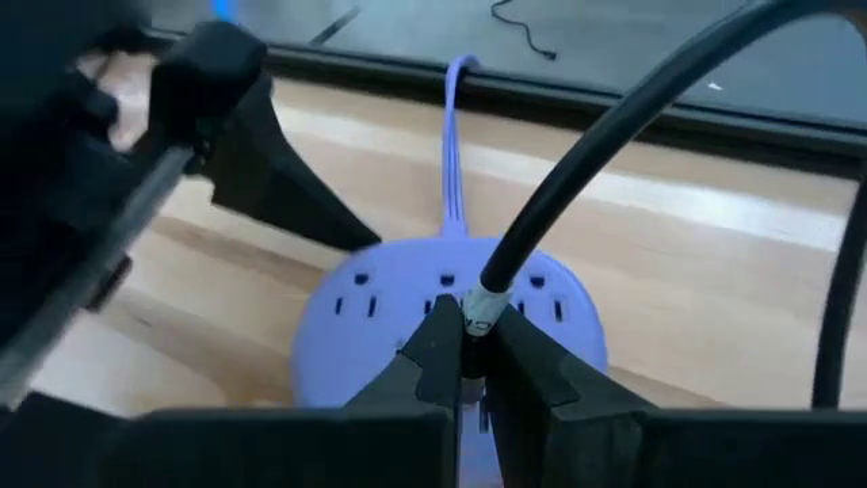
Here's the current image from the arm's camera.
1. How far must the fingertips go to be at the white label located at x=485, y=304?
0.025 metres
